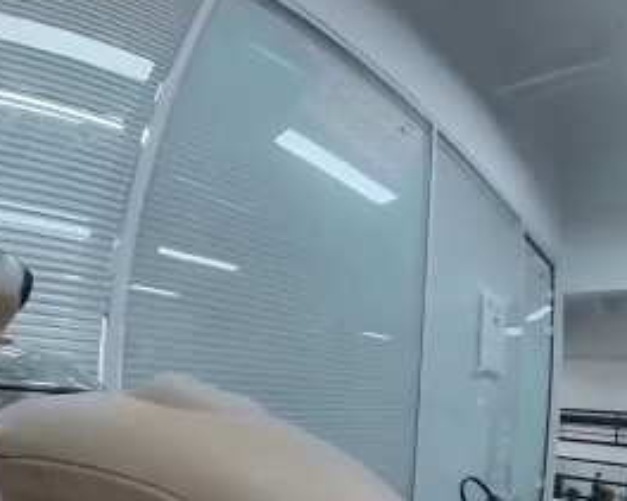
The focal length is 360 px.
Quick one: depth of pixel [537, 468] in m?
2.16 metres
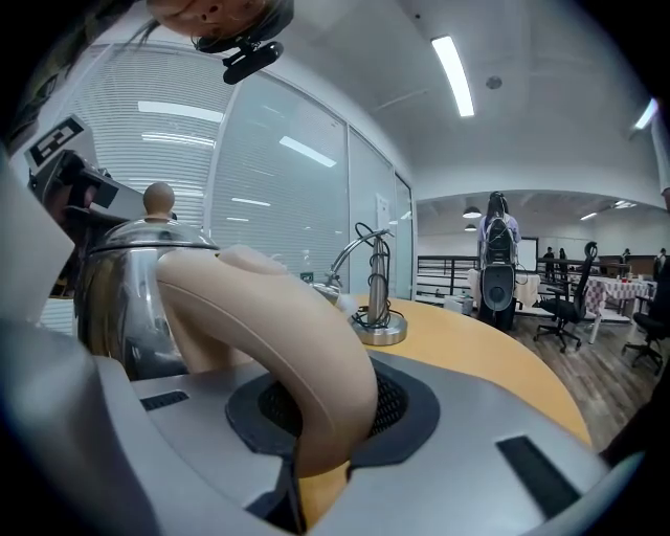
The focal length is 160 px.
Quick one: depth of pixel [291, 260] in m?
1.01 metres
